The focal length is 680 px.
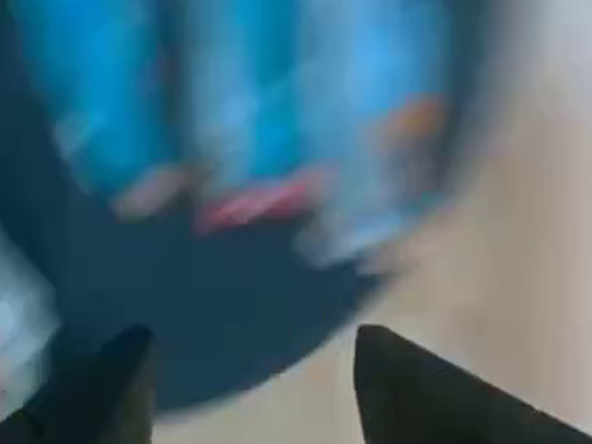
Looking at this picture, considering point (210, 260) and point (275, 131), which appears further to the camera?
point (210, 260)

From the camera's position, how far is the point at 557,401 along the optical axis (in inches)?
9.80

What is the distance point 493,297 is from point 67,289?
0.16 metres

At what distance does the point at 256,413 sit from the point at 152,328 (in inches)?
2.11

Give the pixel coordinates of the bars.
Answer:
(208,46)

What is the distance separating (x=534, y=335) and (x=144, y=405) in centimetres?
18.6

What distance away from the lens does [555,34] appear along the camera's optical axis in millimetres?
227

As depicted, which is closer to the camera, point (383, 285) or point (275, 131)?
point (275, 131)

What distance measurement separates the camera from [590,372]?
0.805 feet

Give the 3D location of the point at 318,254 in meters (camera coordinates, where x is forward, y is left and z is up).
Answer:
(0.250, -0.007, -0.012)

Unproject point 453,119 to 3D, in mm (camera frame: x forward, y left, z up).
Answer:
(235, -51, 34)

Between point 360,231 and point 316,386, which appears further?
point 316,386

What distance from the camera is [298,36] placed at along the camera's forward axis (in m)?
0.22

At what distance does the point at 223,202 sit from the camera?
0.24 metres

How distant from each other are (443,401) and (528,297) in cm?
17.5

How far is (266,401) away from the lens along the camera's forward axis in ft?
0.88

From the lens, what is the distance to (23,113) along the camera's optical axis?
25.9 centimetres

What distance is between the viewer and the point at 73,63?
0.23m
